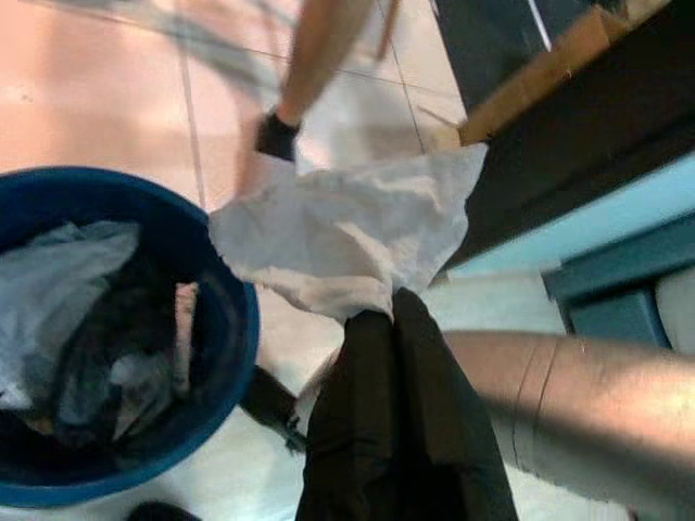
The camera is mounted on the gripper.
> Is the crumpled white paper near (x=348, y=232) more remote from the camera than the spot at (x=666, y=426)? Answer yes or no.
No
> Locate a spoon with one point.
I can't see the spoon here.
